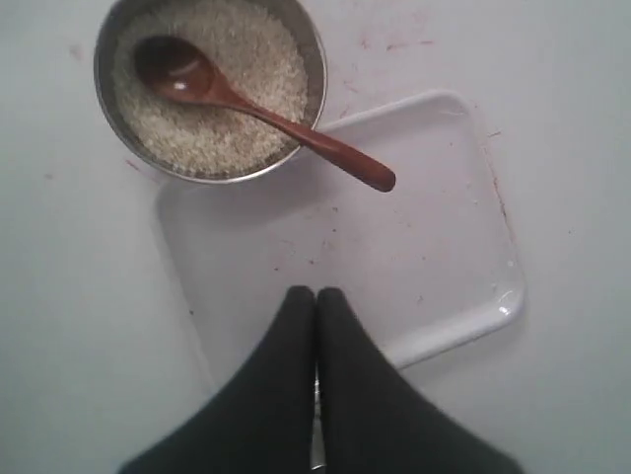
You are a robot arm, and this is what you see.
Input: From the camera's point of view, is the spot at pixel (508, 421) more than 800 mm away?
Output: No
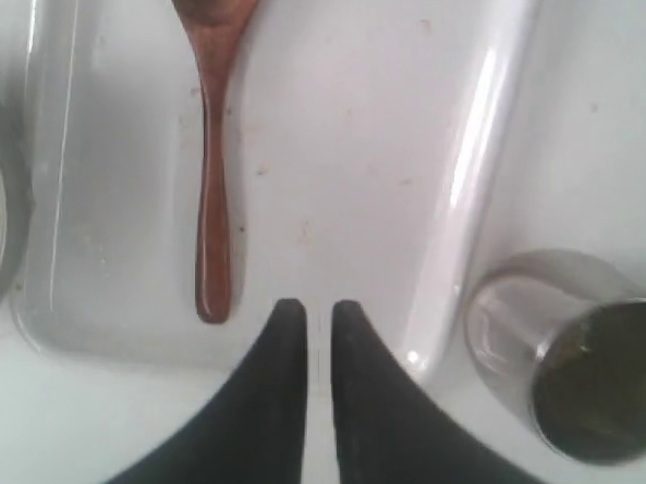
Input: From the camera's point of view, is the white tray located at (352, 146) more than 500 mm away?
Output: No
